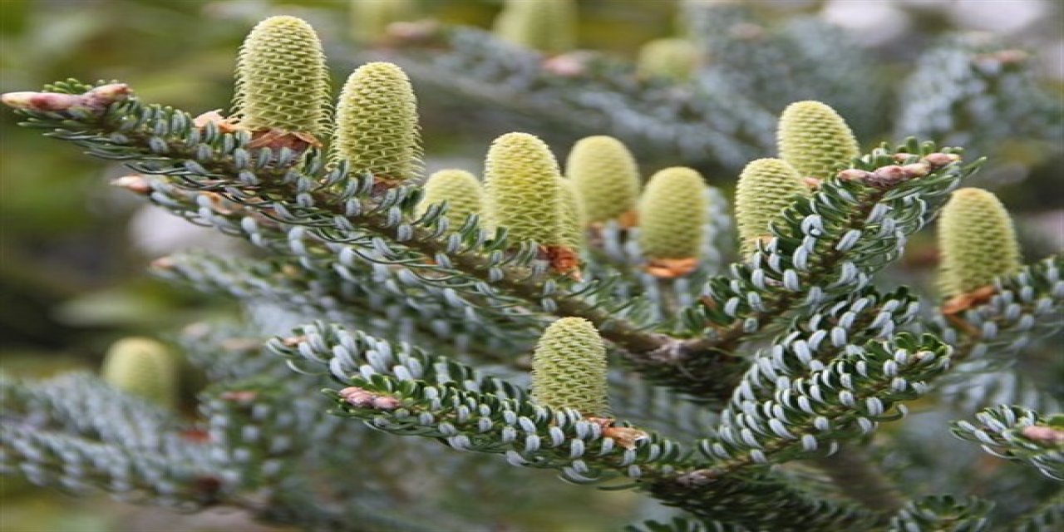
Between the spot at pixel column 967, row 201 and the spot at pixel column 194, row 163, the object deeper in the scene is the spot at pixel column 967, row 201.
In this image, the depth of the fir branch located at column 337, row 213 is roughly 21.8 in.
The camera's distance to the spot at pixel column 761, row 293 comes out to 22.7 in.
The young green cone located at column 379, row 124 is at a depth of 22.2 in.
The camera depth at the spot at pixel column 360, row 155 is 22.2 in.
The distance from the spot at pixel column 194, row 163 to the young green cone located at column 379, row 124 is 2.5 in.
